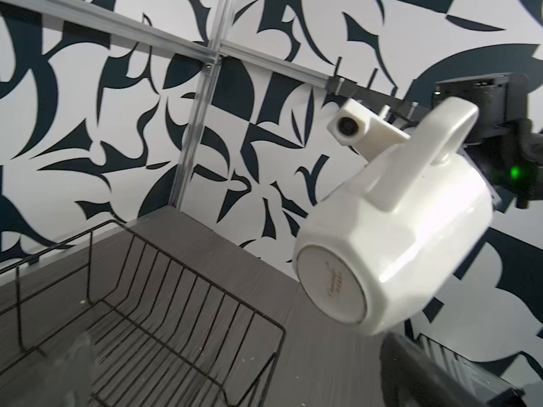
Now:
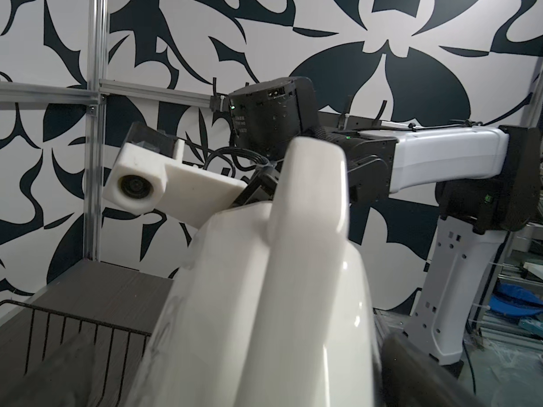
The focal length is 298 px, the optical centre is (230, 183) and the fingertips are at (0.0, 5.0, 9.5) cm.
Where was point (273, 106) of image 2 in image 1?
[478, 94]
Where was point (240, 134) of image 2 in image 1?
[407, 117]
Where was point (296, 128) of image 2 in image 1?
[498, 118]
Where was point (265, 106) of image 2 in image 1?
[470, 94]
